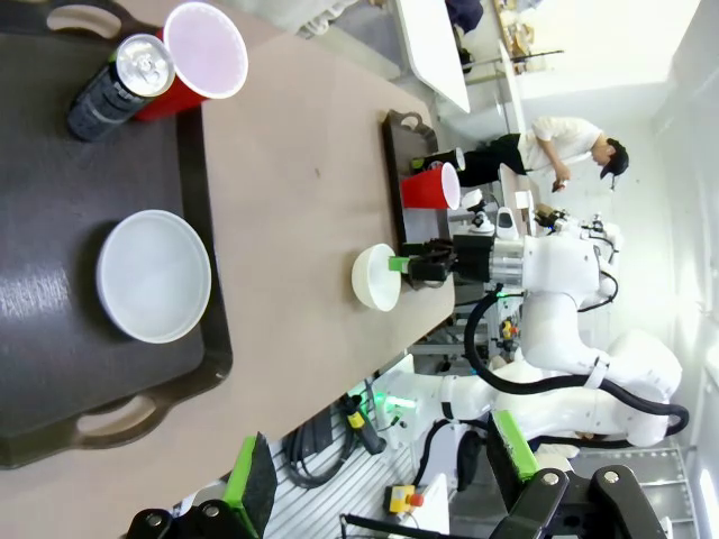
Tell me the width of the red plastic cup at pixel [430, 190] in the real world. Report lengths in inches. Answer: 3.1 in
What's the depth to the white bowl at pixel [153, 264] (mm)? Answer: About 361 mm from the camera.
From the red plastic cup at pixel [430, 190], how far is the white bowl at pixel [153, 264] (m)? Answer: Best guess: 0.593 m.
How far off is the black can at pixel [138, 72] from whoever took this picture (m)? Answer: Around 0.234 m.
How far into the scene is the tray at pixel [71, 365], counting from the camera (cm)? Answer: It's roughly 29.1 cm from the lens.
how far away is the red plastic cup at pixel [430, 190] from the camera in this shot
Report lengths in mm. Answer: About 807 mm.
